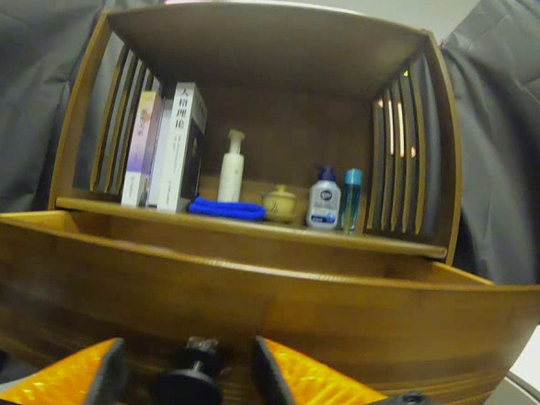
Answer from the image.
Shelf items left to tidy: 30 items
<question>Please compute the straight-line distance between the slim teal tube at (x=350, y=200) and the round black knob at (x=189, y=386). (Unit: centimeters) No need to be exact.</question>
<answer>Approx. 55 cm.</answer>
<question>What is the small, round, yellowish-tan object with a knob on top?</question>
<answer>A small lidded pot or jar.</answer>
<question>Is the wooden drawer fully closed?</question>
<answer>No, it's open.</answer>
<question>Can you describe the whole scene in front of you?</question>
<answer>I see a wooden cabinet with slatted sides and an open drawer below its shelf. On the shelf are some upright books, a few bottles, a small lidded pot and a folded blue cloth. Dark grey sheeting hangs on both sides, and my orange and black gripper fingers are at the bottom.</answer>
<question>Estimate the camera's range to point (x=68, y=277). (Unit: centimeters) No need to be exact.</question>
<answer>Approx. 13 cm.</answer>
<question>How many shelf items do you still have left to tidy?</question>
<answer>I have 30 items left to tidy.</answer>
